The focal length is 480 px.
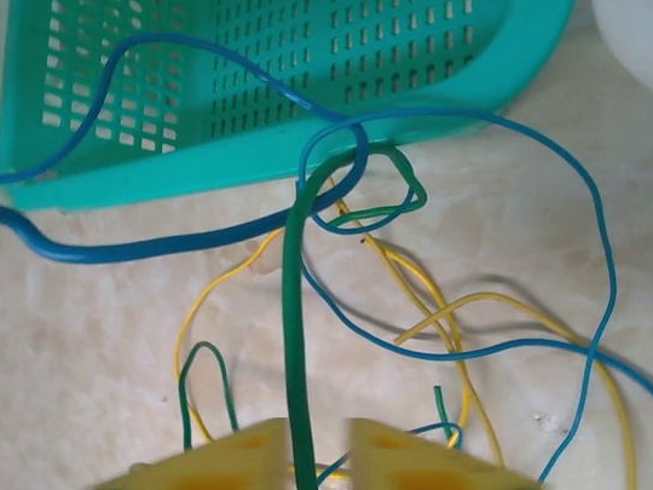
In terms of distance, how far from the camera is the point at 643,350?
0.176 metres

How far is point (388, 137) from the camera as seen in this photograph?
12.5 centimetres

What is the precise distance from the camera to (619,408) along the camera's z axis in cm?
17.6

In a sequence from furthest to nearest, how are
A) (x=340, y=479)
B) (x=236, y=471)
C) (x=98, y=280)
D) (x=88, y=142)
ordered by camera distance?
(x=98, y=280)
(x=88, y=142)
(x=340, y=479)
(x=236, y=471)

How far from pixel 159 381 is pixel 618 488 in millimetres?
258

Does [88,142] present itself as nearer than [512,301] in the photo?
No

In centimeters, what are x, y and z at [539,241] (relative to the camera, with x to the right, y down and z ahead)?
(8.9, -0.1, 20.0)

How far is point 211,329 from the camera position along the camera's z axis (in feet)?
0.953

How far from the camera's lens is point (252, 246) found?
0.923 ft

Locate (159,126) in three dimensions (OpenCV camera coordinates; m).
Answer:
(-0.104, -0.074, 0.296)

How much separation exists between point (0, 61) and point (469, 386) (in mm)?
546

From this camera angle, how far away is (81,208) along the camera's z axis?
0.196 m

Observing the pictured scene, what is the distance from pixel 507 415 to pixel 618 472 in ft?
0.139

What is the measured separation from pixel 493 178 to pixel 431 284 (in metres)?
0.055

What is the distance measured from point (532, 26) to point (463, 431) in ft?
0.535

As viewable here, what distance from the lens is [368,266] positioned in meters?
0.240

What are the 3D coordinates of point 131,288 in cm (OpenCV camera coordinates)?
(-14.0, 3.1, 33.6)

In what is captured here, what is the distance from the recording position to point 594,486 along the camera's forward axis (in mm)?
178

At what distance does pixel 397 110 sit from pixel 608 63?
0.413 ft

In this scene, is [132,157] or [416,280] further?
[132,157]

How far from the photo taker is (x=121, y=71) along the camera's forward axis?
0.282m

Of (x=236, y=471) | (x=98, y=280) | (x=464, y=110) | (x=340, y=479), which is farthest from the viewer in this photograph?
(x=98, y=280)

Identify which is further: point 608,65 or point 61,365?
point 61,365
